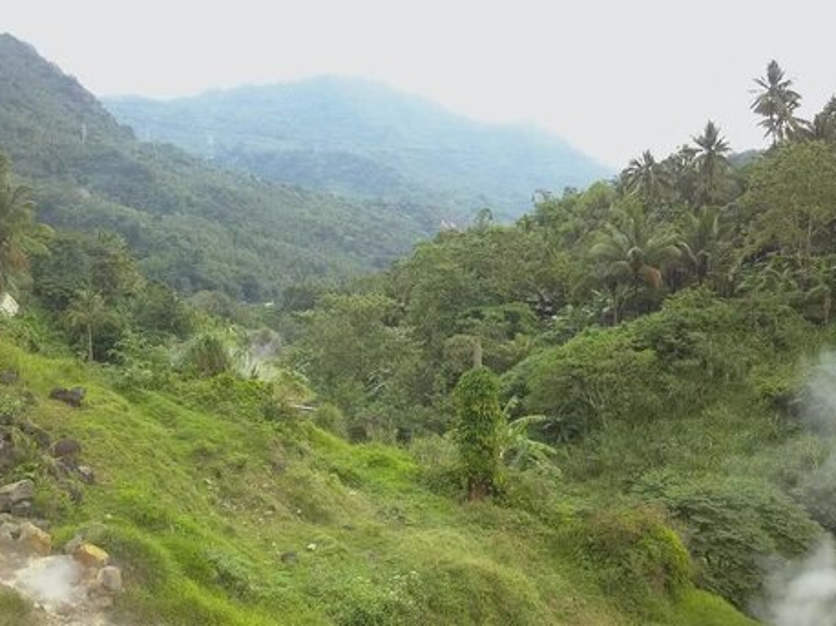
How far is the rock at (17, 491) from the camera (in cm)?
963.3
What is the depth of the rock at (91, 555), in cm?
898.4
